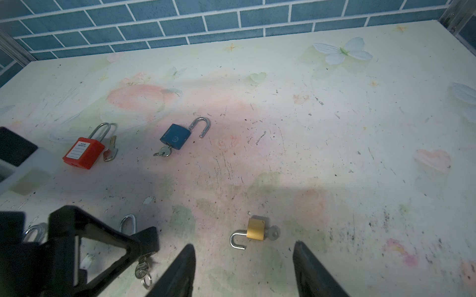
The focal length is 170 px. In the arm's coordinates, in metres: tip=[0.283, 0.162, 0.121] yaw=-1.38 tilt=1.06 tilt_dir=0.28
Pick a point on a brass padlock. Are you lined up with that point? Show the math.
Brass padlock: at (255, 231)
Spot straight below the gripper: (256, 262)
Offset right in the image ~ 0.001 m
Offset up in the image ~ 0.027 m
Image right, in the arm's axes = (cos(yaw), sin(yaw)) = (cos(-1.38), sin(-1.38)) = (0.190, -0.982)
Image up, in the arm's axes = (-sin(yaw), cos(yaw)) = (0.982, 0.190)
Move = offset right * image right + offset up * image up = 0.001 * (0.190, -0.982) + 0.027 * (0.982, 0.190) = (0.027, 0.004) m
New position = tip + move = (0.283, 0.162) + (0.027, 0.004) = (0.310, 0.166) m
Distance to move = sqrt(0.027**2 + 0.004**2) = 0.027 m
Lined up (within 0.02 m)? 0.027 >= 0.02, so no
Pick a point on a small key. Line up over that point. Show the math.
Small key: at (166, 151)
Spot straight below the gripper: (256, 262)
Offset right in the image ~ -0.137 m
Offset up in the image ~ 0.146 m
Image right, in the arm's axes = (cos(yaw), sin(yaw)) = (cos(-1.38), sin(-1.38)) = (0.190, -0.982)
Image up, in the arm's axes = (-sin(yaw), cos(yaw)) = (0.982, 0.190)
Move = offset right * image right + offset up * image up = -0.137 * (0.190, -0.982) + 0.146 * (0.982, 0.190) = (0.117, 0.162) m
New position = tip + move = (0.283, 0.162) + (0.117, 0.162) = (0.400, 0.324) m
Distance to move = sqrt(0.117**2 + 0.162**2) = 0.200 m
Already lined up (within 0.02 m)? 0.200 >= 0.02, so no
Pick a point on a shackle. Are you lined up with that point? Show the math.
Shackle: at (103, 124)
Spot straight below the gripper: (256, 262)
Offset right in the image ~ -0.278 m
Offset up in the image ~ 0.215 m
Image right, in the arm's axes = (cos(yaw), sin(yaw)) = (cos(-1.38), sin(-1.38)) = (0.190, -0.982)
Image up, in the arm's axes = (-sin(yaw), cos(yaw)) = (0.982, 0.190)
Move = offset right * image right + offset up * image up = -0.278 * (0.190, -0.982) + 0.215 * (0.982, 0.190) = (0.158, 0.314) m
New position = tip + move = (0.283, 0.162) + (0.158, 0.314) = (0.441, 0.476) m
Distance to move = sqrt(0.158**2 + 0.314**2) = 0.352 m
Lined up (within 0.02 m)? 0.352 >= 0.02, so no
